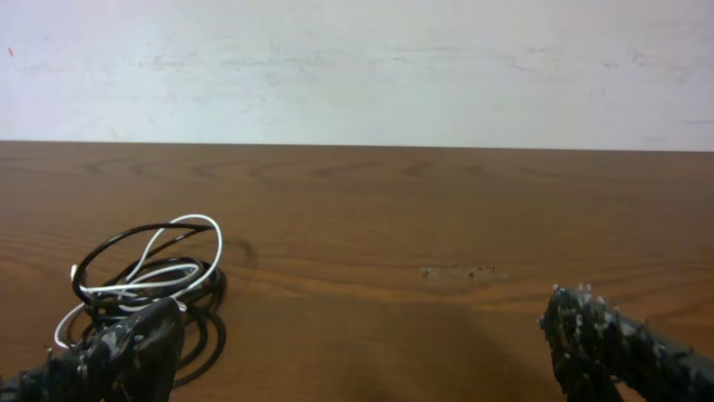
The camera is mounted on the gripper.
**Question:** Estimate depth: the spot at pixel [349, 106]. Don't use digits.
**Answer:** Twenty-three inches.

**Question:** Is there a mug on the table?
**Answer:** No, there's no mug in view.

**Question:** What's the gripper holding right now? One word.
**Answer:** Nothing

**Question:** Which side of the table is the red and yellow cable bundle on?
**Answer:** It's on the left, but the bundle is black and white, not red and yellow.

**Question:** Let me know the depth of the spot at pixel [113, 99]. Don't use digits.
**Answer:** Twenty-five inches.

**Question:** Which is farther from the spot the photo was taken from, the spot at pixel [348, 267] or the spot at pixel [150, 191]?
**Answer:** The spot at pixel [150, 191].

**Question:** what depth is the white wall seen at [357, 66] at
Don't use digits.
**Answer:** Twenty-two inches.

